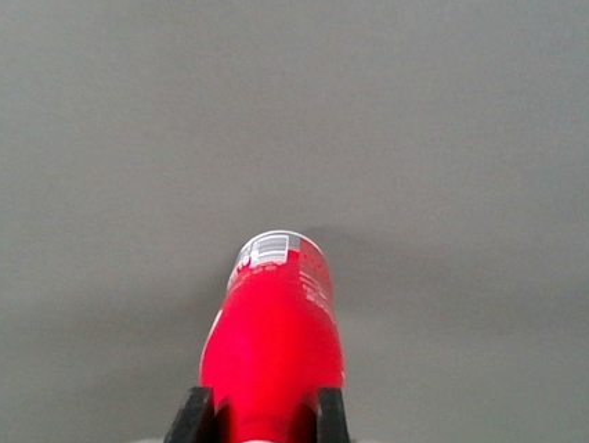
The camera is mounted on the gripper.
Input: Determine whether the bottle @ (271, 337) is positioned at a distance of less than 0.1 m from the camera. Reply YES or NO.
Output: NO
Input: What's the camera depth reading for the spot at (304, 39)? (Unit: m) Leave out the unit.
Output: 0.289
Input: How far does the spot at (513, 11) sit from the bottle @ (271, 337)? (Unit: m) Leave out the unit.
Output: 0.230
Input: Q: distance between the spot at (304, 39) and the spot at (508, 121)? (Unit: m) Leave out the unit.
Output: 0.124
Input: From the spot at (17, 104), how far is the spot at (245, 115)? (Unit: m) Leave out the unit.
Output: 0.125
